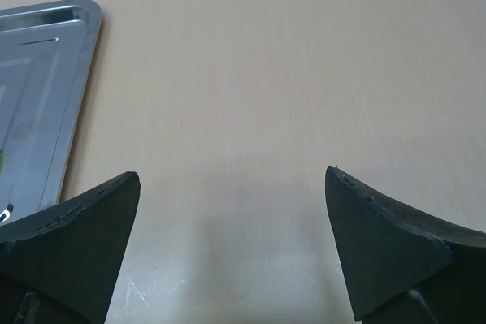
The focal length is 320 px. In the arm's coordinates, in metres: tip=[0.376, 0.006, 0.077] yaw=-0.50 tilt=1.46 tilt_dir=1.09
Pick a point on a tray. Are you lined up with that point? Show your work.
Tray: at (37, 48)
Going straight down, the gripper lands at: (245, 216)
Offset right in the picture: about -0.197 m
Offset up in the picture: about 0.174 m
Picture right, in the arm's axes = (cos(yaw), sin(yaw)) = (cos(-0.50), sin(-0.50)) = (0.878, -0.479)
Picture up, in the arm's axes = (-sin(yaw), cos(yaw)) = (0.479, 0.878)
Move = offset right * picture right + offset up * picture up = -0.197 * (0.878, -0.479) + 0.174 * (0.479, 0.878) = (-0.090, 0.247) m
Goal = tip + move = (0.376, 0.006) + (-0.090, 0.247) = (0.286, 0.253) m
Length of the move = sqrt((-0.090)^2 + 0.247^2) = 0.263 m
Lined up (within 0.02 m)? 0.263 >= 0.02, so no
